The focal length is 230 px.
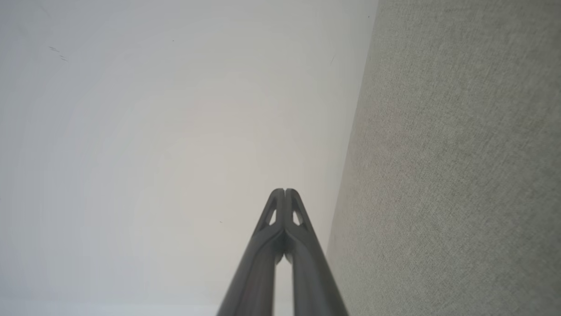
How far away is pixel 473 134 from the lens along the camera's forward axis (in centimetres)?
14.4

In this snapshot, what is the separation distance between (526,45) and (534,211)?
0.277 ft

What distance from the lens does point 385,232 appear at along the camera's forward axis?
25.4 centimetres

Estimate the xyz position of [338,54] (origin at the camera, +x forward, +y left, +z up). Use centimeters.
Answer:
(47.3, -12.1, 21.6)

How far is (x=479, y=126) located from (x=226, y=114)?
0.446m

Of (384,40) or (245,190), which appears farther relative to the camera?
(245,190)

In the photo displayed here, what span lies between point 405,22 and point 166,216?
0.626m

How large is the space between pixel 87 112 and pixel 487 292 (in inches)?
26.17

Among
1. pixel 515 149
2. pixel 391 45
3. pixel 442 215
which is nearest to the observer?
pixel 515 149

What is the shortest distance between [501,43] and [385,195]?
16.9cm

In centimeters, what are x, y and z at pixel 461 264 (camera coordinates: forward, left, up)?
(15.3, -12.4, -7.3)

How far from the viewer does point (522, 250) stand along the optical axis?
0.373ft

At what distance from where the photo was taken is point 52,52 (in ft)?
1.414

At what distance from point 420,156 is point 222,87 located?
16.00 inches

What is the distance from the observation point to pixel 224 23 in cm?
44.0

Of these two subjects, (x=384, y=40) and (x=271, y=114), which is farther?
(x=271, y=114)

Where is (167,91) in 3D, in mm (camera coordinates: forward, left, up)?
(479, 237, 140)

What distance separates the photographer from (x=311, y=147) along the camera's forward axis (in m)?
0.548

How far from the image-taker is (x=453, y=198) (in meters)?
0.159

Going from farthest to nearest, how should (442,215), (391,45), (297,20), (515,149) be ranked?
1. (297,20)
2. (391,45)
3. (442,215)
4. (515,149)

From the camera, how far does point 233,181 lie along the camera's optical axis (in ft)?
1.869

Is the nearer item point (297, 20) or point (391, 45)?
point (391, 45)

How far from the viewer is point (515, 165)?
0.117 meters
